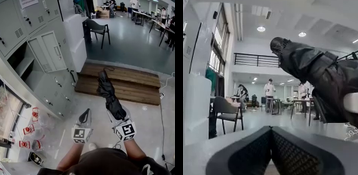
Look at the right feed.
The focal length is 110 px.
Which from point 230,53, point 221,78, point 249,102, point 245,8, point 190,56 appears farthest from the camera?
point 249,102

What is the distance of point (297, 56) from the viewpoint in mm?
188

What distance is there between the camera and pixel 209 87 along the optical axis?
55.59 inches

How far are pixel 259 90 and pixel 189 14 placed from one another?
5.17m

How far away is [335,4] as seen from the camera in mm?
1754

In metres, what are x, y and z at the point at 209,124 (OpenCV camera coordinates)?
(-1.113, 0.713, 1.951)

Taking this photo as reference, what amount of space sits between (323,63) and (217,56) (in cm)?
470.9

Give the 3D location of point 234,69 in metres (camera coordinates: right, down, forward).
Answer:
(-1.797, -0.848, 5.378)

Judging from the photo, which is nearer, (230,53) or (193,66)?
(193,66)

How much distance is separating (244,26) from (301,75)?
236.17 inches

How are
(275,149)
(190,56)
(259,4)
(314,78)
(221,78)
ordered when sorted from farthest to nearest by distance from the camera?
(221,78)
(259,4)
(190,56)
(314,78)
(275,149)

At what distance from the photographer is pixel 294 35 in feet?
18.60

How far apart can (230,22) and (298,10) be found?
4.37 meters

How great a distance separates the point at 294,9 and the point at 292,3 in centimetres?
14.1

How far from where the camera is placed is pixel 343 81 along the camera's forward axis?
0.459ft

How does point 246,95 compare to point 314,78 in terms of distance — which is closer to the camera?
point 314,78

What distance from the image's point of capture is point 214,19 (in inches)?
96.44

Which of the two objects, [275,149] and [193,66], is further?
[193,66]

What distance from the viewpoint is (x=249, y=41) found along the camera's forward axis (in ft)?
18.27

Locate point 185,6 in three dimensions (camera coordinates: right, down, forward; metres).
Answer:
(-0.683, -0.623, 0.638)

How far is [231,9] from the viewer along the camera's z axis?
4.06 metres

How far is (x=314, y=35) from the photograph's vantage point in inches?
208.36

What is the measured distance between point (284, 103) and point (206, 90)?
4.07 m
